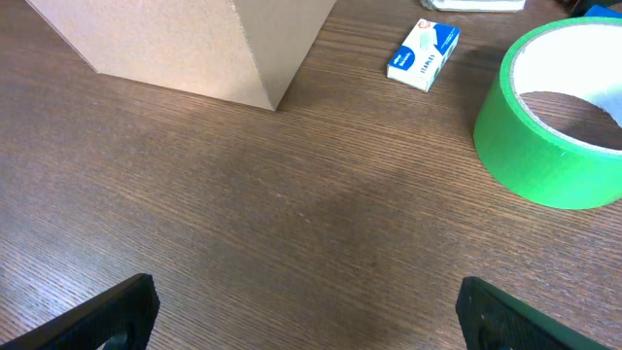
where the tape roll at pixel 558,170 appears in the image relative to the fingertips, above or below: Above.
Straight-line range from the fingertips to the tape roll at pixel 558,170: 14 centimetres.
